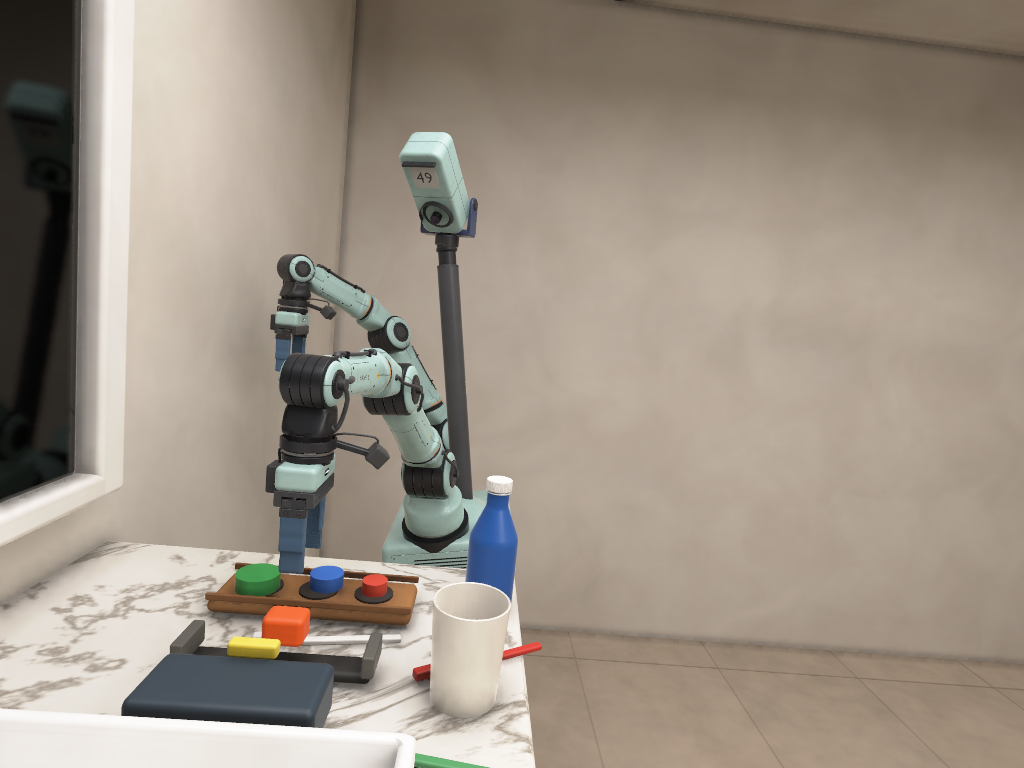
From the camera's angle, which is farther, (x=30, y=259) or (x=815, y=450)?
(x=815, y=450)

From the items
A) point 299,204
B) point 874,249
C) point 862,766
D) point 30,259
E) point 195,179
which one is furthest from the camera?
point 874,249

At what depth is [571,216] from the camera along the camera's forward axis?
2.333 meters

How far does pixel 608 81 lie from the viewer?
2277mm

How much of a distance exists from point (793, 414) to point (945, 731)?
1.264m

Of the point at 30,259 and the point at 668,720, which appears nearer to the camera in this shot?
the point at 30,259

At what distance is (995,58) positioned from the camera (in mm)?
2334

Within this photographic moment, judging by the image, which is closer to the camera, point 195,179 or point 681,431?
point 195,179

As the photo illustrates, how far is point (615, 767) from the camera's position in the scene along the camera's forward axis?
70.53 inches

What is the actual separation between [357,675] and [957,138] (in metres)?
2.947

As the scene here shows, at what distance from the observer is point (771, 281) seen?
2.402 meters

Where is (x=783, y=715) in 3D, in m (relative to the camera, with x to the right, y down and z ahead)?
(0.999, 1.220, 2.126)

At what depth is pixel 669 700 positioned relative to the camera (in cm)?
214.5

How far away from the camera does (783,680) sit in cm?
234.8

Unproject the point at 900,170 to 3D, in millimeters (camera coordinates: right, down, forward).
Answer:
(1594, -876, 2371)

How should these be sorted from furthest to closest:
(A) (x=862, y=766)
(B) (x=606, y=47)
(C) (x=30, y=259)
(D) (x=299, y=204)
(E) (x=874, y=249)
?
1. (E) (x=874, y=249)
2. (B) (x=606, y=47)
3. (A) (x=862, y=766)
4. (D) (x=299, y=204)
5. (C) (x=30, y=259)

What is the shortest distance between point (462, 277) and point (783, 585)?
1949mm

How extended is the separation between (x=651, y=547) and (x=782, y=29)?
2176mm

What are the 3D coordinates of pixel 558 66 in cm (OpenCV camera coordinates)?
(18.2, -124.3, 226.1)

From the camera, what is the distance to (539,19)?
7.340 ft

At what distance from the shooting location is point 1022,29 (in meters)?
2.153

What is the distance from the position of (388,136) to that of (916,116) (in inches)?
83.95

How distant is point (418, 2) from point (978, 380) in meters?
2.792
